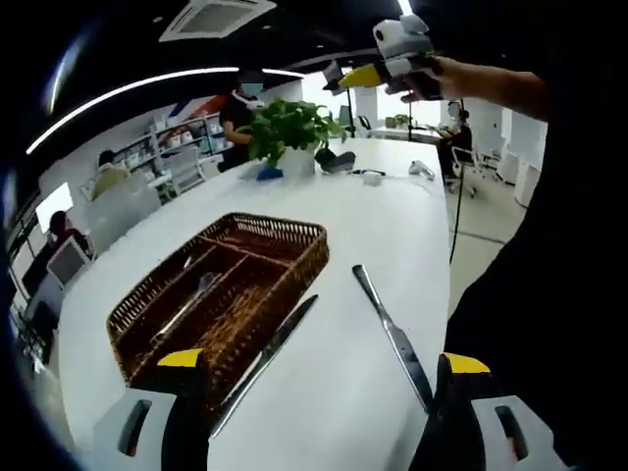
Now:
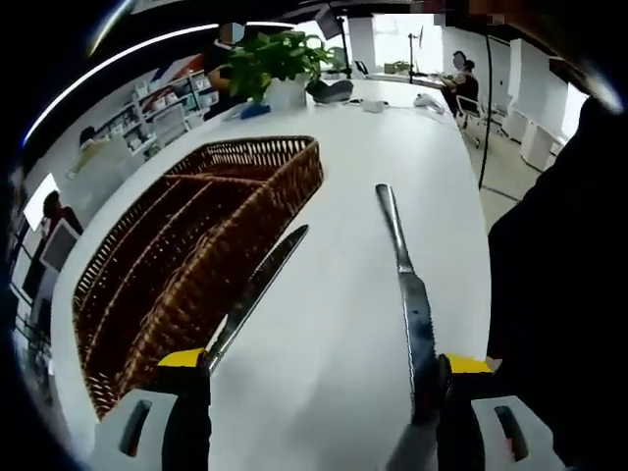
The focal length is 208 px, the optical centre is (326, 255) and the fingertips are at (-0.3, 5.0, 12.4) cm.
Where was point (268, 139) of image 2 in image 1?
[288, 221]
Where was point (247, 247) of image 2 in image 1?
[278, 309]
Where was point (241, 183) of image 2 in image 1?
[272, 262]
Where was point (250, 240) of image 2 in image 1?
[280, 305]
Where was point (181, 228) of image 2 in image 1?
[223, 288]
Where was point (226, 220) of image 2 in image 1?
[265, 290]
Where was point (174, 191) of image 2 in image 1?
[210, 254]
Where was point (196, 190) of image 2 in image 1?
[234, 261]
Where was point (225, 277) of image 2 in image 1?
[264, 328]
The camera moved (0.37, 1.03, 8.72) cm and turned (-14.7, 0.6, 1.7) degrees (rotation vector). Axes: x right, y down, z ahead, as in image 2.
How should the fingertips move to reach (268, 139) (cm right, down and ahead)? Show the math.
In image 1: (288, 221)
Lens distortion: too large to triangulate
Depth ≈ 23.2 cm
Right of the camera ≈ -7.6 cm
Down from the camera ≈ -15.1 cm
From the fingertips = (right, down, depth) - fingertips = (-7.6, -15.1, 23.2) - (-0.3, 5.0, 12.4) = (-7.3, -20.1, 10.8) cm
Between the fingers? no
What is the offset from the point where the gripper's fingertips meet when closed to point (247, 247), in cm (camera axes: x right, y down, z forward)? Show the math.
In image 1: (278, 309)
Lens distortion: small
Corrected for the turn = (278, 309) rotated by (14.7, -0.6, -1.7) degrees = (278, 256)
Disparity in x = 278 - 247 = 31 px
Pixels from centre = 278 - 326 = -48 px
Depth = (focal length * move right - pixels from centre * move ahead) / disparity = (208 * 0.37 - (-48) * 8.72) / 31 = (76.96 - (-418.56)) / 31 = 495.52 / 31 = 16.0 cm
Right of the camera ≈ -6.4 cm
Down from the camera ≈ -0.6 cm
From the fingertips = (right, down, depth) - fingertips = (-6.4, -0.6, 16.0) - (-0.3, 5.0, 12.4) = (-6.1, -5.6, 3.6) cm
Between the fingers? no
